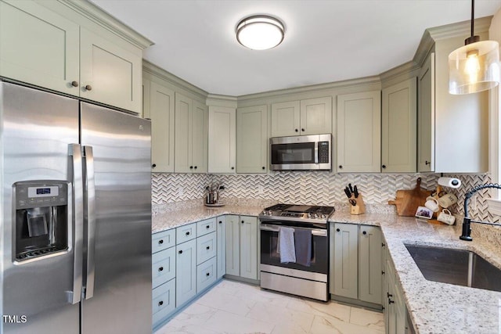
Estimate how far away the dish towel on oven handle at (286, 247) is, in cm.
260.5
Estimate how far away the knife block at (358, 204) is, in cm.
277.1
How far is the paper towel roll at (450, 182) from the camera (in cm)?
189.0
